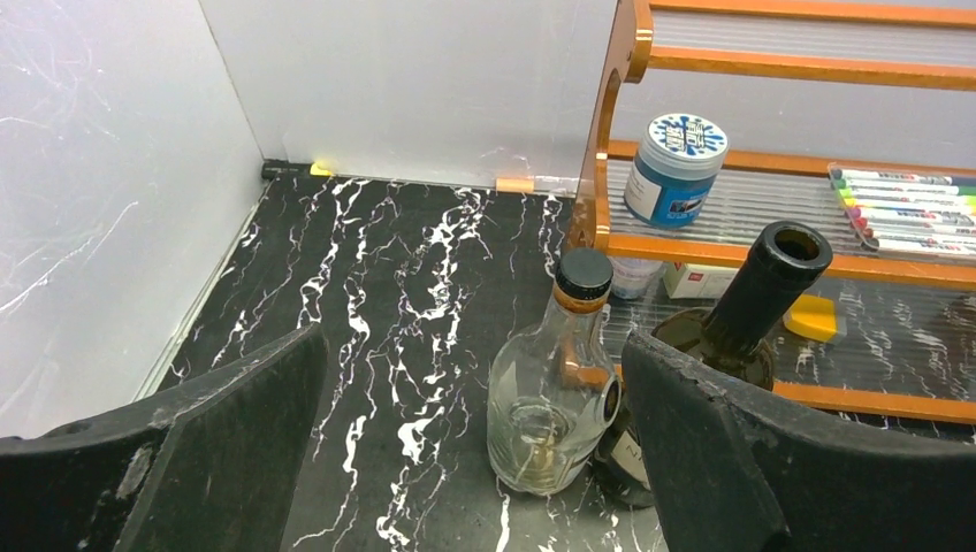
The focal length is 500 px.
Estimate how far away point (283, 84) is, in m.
0.61
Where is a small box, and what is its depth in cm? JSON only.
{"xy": [693, 281], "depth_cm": 50.4}
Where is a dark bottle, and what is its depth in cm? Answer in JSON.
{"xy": [716, 334], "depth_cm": 26.0}
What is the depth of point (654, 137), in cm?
37.3
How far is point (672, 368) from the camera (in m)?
0.11
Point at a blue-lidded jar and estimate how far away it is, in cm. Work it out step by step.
Position in the image: (679, 158)
Edges: (648, 223), (698, 116)
Size in pixels = sqrt((698 - 648)^2 + (223 - 116)^2) = 118 px
Real size: about 9.1 cm
Depth = focal length * real size / size in pixels = 500 * 9.1 / 118 = 38.6 cm
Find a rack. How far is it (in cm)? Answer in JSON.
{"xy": [709, 242], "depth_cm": 40.3}
